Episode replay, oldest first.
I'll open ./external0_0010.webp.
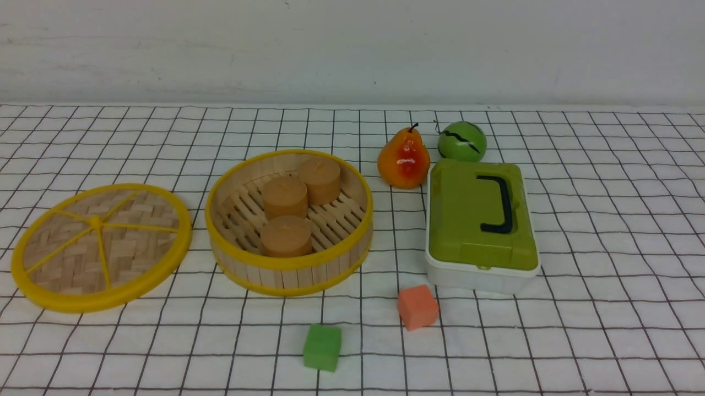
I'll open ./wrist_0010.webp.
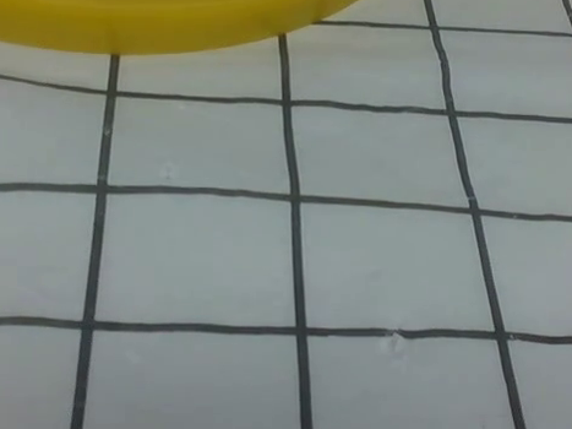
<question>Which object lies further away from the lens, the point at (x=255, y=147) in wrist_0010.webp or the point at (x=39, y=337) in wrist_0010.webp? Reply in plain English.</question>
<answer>The point at (x=255, y=147) in wrist_0010.webp.</answer>
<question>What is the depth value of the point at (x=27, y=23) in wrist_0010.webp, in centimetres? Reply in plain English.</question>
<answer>Looks like 29.6 centimeters.</answer>
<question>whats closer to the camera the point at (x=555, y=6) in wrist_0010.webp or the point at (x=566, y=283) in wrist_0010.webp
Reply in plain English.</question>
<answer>The point at (x=566, y=283) in wrist_0010.webp is in front.</answer>
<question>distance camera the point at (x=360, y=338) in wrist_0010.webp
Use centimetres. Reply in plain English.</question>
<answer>The depth is 25.2 centimeters.</answer>
